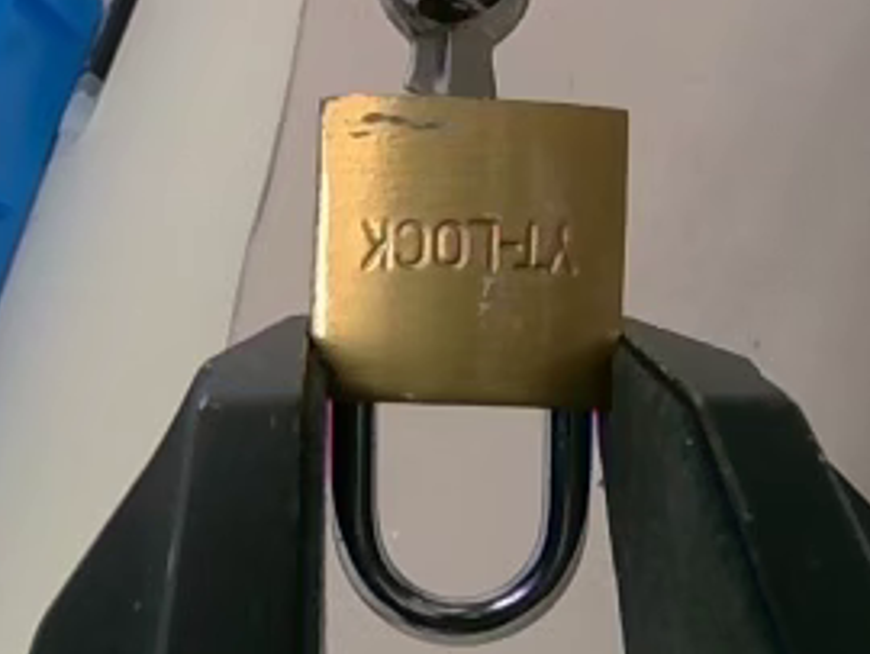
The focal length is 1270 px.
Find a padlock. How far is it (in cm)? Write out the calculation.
Pixel: (472, 214)
Edge pixels: (319, 245), (622, 258)
Size in the image = √((622 - 319)² + (258 - 245)²) = 303 px
Physical size ≈ 2.4 cm
Distance from the camera = focal length · physical size / size in the image = 1270 · 2.4 / 303 = 10.1 cm
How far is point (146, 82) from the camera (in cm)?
54.2
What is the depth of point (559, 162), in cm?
10.2
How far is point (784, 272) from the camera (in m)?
0.220
